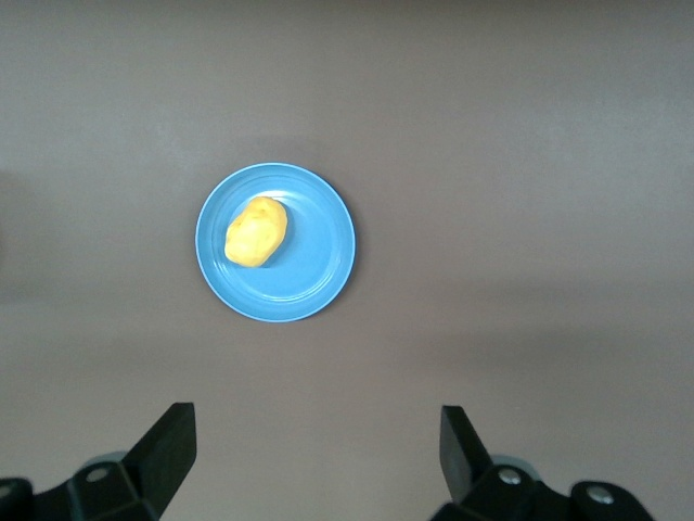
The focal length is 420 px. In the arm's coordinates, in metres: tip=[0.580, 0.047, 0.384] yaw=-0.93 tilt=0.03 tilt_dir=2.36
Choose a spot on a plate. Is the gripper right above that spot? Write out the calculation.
Plate: pixel (307, 271)
Going straight down, the gripper lands at: (348, 274)
Error right in the picture ≈ -0.052 m
Error up in the picture ≈ 0.002 m
Picture right, in the arm's axes = (cos(yaw), sin(yaw)) = (cos(-0.93), sin(-0.93)) = (0.598, -0.802)
Picture up, in the arm's axes = (-sin(yaw), cos(yaw)) = (0.802, 0.598)
Move = error right × picture right + error up × picture up = -0.052 × (0.598, -0.802) + 0.002 × (0.802, 0.598) = (-0.029, 0.043) m
New position = tip + move = (0.580, 0.047) + (-0.029, 0.043) = (0.551, 0.090) m
Length of the move = √((-0.029)² + 0.043²) = 0.052 m
Lined up (within 0.02 m)? 0.052 ≥ 0.02, so no
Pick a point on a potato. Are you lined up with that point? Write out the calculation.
Potato: pixel (256, 232)
Going straight down, the gripper lands at: (348, 274)
Error right in the picture ≈ -0.105 m
Error up in the picture ≈ 0.056 m
Picture right, in the arm's axes = (cos(yaw), sin(yaw)) = (cos(-0.93), sin(-0.93)) = (0.598, -0.802)
Picture up, in the arm's axes = (-sin(yaw), cos(yaw)) = (0.802, 0.598)
Move = error right × picture right + error up × picture up = -0.105 × (0.598, -0.802) + 0.056 × (0.802, 0.598) = (-0.018, 0.118) m
New position = tip + move = (0.580, 0.047) + (-0.018, 0.118) = (0.562, 0.165) m
Length of the move = √((-0.018)² + 0.118²) = 0.119 m
Lined up (within 0.02 m)? 0.119 ≥ 0.02, so no
